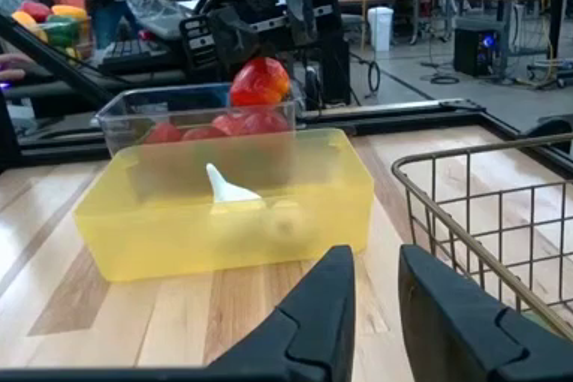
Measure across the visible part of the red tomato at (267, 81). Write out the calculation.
Physical span ≈ 6.7 cm
Edges: (234, 81), (287, 81)
Span in the image = 287 - 234 = 53 px
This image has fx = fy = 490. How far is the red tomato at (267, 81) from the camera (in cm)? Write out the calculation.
Depth = focal length · physical span / span in the image = 490 · 6.7 / 53 = 61.9 cm
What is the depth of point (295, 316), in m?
0.072
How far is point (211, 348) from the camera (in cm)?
32.7
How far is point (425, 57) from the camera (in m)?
4.735
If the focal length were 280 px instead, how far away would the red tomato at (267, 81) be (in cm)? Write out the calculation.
Depth = focal length · physical span / span in the image = 280 · 6.7 / 53 = 35.4 cm
